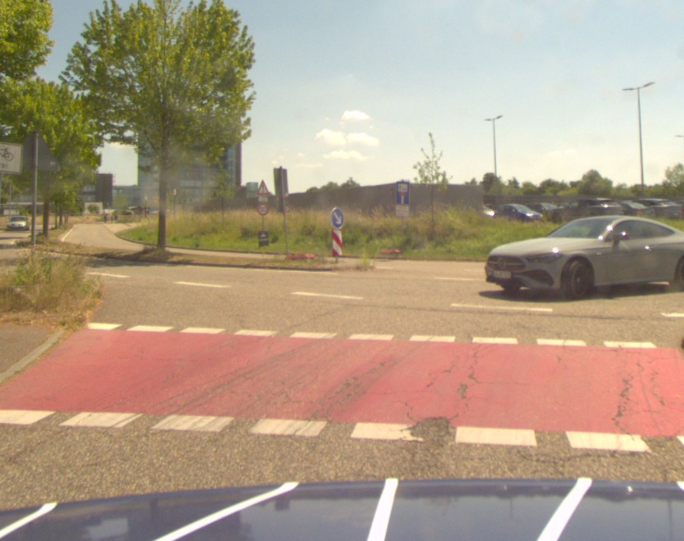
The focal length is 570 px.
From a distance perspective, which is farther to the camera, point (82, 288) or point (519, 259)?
point (82, 288)

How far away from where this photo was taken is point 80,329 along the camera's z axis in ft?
26.1

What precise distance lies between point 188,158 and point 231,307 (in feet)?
40.4

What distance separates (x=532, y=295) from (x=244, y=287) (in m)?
5.97

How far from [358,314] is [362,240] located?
16.7 metres

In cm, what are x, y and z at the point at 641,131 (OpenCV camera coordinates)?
(2235, -1029, 3960)

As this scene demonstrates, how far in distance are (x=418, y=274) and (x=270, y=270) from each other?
425cm

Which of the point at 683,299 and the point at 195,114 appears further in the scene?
the point at 195,114

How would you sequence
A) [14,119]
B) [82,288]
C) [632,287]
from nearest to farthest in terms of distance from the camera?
[632,287]
[82,288]
[14,119]

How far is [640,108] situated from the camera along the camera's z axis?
39.5m

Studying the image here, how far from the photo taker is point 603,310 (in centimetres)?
878

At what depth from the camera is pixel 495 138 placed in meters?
54.7

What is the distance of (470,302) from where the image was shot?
9864mm

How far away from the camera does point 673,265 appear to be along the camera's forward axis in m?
10.2

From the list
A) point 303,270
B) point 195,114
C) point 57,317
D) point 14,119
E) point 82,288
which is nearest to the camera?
point 57,317

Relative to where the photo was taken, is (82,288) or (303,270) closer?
(82,288)

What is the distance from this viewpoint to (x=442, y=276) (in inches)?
583

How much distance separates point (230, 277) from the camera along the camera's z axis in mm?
14838

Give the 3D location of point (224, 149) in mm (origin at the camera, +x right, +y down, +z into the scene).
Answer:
(-3927, -4148, 19455)

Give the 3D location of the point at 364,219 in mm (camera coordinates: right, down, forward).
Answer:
(1169, -2480, 26808)

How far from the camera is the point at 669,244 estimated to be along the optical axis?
10294mm

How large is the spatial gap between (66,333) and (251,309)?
8.67 ft

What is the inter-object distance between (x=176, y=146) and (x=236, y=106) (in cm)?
275
